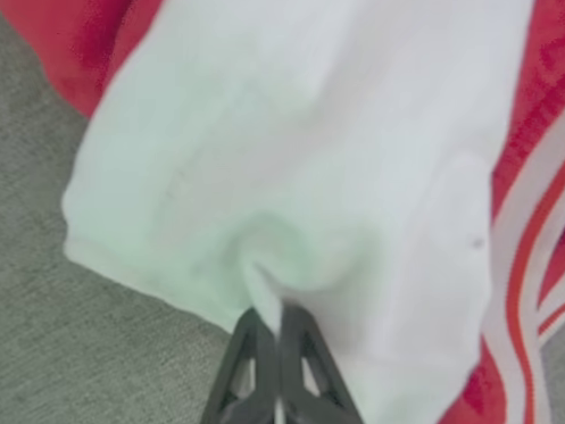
| the spot at pixel (142, 337) distance from lens | 0.152 m |
| depth to the spot at pixel (152, 363) | 0.154 m |
| the spot at pixel (88, 326) depth from viewpoint | 0.148 m |
| the spot at pixel (142, 337) distance from the spot at pixel (152, 363) | 0.008 m |
| the spot at pixel (192, 347) camera distance | 0.155 m |
| depth to the spot at pixel (33, 171) | 0.132 m |
| the spot at pixel (33, 171)–the spot at pixel (192, 347) distance | 0.063 m |
